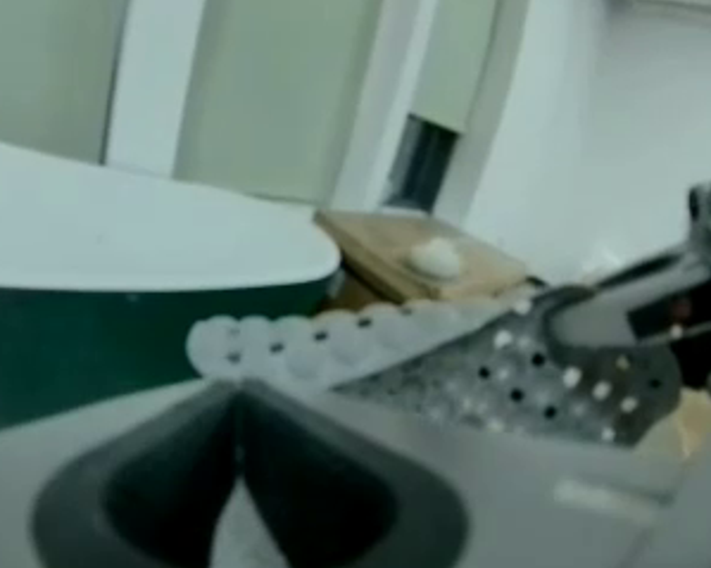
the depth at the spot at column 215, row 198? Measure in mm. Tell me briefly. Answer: The z-distance from the camera to the spot at column 215, row 198 is 1009 mm.
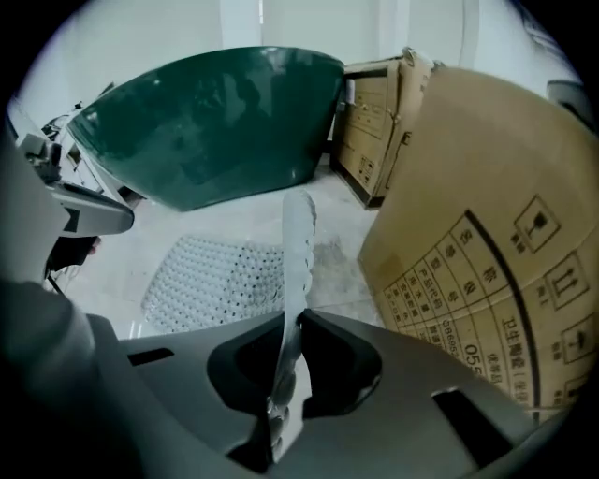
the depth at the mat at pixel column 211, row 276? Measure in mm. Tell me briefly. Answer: The z-distance from the camera to the mat at pixel column 211, row 276 is 364 mm.
